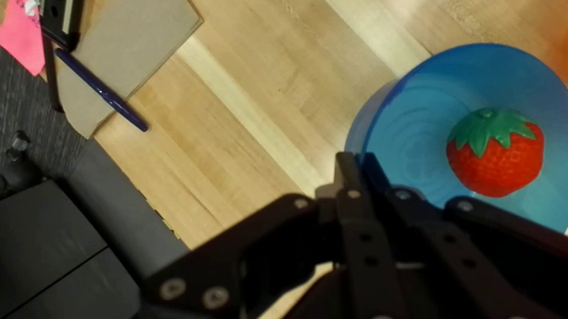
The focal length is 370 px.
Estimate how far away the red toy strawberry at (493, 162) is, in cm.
18.7
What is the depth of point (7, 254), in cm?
138.3
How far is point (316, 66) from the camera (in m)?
0.303
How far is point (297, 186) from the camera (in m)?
0.354
